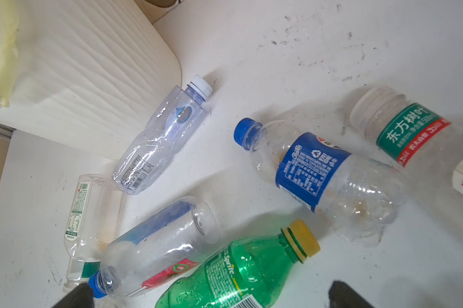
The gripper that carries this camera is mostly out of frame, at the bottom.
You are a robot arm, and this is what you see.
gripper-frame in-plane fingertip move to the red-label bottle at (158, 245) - Left: 5.3 cm; down: 9.1 cm.
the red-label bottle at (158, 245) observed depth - 24.3 cm.
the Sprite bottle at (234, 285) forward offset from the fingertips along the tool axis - 7.2 cm.
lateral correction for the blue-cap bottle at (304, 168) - Right: 7.8 cm.
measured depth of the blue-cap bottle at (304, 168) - 19.7 cm.
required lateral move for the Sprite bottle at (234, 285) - Right.
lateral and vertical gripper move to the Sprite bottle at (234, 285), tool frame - Right: 2.0 cm; down: 8.7 cm.
